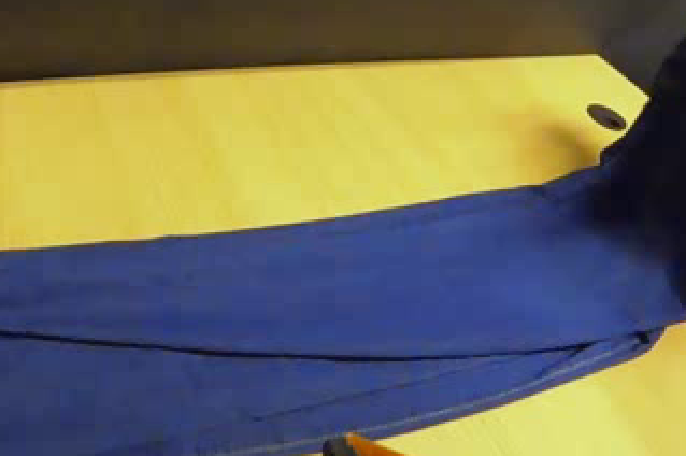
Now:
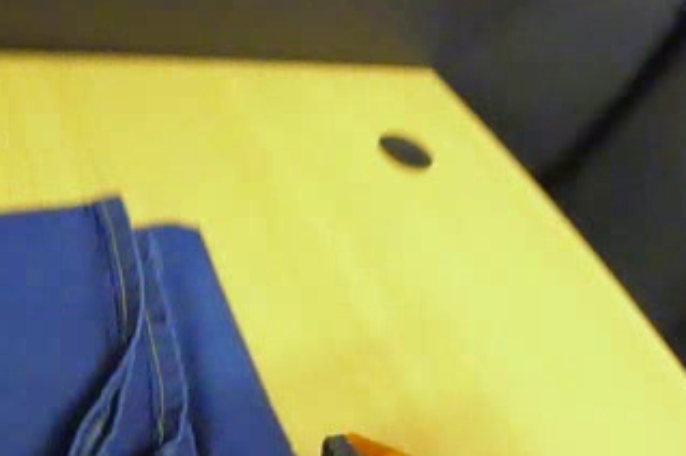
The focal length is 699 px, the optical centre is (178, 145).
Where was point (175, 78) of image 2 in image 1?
[448, 71]
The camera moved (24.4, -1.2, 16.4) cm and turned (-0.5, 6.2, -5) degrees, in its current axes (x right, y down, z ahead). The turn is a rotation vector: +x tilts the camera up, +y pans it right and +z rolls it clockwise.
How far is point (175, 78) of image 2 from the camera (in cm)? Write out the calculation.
In image 1: (448, 71)
Lens distortion: too large to triangulate
Depth ≈ 63.9 cm
